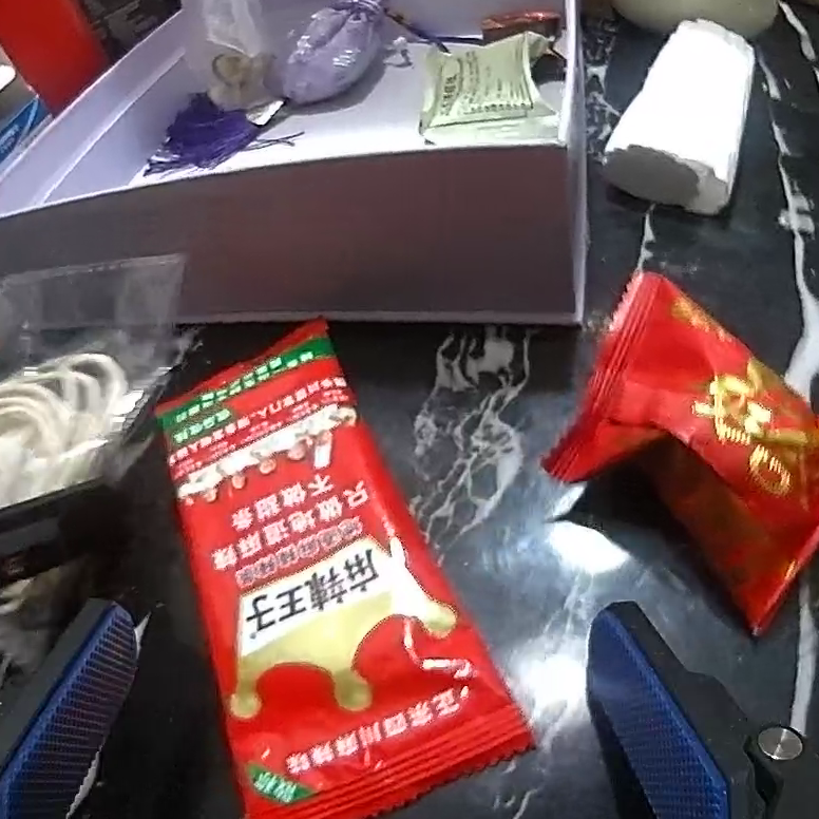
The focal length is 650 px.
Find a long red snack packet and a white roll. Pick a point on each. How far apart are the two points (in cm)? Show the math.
Long red snack packet: pixel (331, 550), depth ≈ 14.4 cm
White roll: pixel (683, 115), depth ≈ 19.0 cm
Difference in the image plane ≈ 18.2 cm
Depth difference = 19.0 - 14.4 = 4.6 cm
Distance = sqrt(difference in the image plane^2 + depth difference^2) = sqrt(18.2^2 + 4.6^2) = 18.8 cm
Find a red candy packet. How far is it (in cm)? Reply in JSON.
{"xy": [710, 445], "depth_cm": 11.0}
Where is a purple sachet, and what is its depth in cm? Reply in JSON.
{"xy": [326, 38], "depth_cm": 27.4}
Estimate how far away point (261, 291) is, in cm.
19.8
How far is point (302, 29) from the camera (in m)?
0.283
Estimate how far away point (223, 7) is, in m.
0.270
